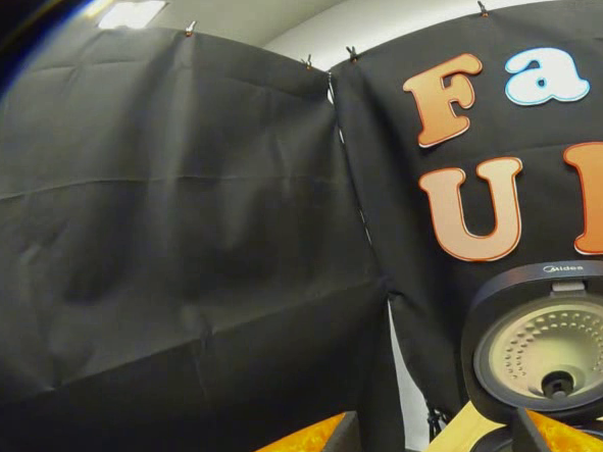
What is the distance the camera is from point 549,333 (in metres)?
0.255

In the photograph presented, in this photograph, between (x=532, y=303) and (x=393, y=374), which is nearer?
(x=532, y=303)

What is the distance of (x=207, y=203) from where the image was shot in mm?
814

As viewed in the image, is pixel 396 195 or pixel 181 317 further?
pixel 396 195

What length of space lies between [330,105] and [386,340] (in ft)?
3.752

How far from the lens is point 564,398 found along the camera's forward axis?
24.7 cm

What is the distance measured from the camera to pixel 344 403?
922 millimetres

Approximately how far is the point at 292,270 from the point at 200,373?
0.418 metres

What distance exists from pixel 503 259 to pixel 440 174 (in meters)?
0.370

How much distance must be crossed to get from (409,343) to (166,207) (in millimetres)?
1022

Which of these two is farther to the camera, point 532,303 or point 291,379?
point 291,379

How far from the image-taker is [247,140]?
97.7 centimetres

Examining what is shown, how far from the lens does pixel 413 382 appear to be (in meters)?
1.134

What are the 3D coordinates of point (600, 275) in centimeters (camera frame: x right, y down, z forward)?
(25.8, 3.9, 19.3)

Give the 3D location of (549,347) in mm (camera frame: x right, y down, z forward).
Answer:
(271, 151, 261)

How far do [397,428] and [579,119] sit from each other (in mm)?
1483

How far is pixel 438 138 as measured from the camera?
96.1 cm

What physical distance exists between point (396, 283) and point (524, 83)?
910 millimetres

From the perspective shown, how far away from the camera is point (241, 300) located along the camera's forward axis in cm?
78.7

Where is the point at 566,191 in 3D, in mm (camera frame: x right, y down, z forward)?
(629, -133, 607)

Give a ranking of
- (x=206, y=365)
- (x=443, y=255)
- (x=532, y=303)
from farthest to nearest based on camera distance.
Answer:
1. (x=443, y=255)
2. (x=206, y=365)
3. (x=532, y=303)

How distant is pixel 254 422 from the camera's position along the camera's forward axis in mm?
681

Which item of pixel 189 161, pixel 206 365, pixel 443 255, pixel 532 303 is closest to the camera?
pixel 532 303
